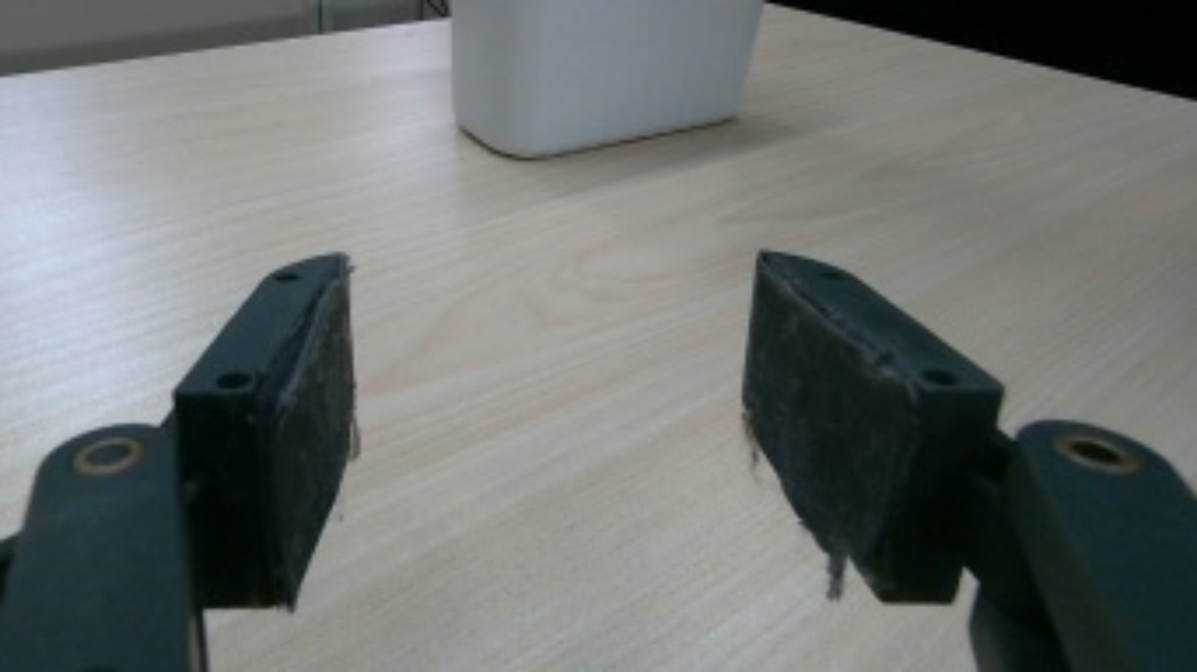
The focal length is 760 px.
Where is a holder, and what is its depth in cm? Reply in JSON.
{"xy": [610, 5], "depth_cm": 31.1}
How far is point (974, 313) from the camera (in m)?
0.243
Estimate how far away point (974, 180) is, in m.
0.338
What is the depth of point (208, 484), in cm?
7.1
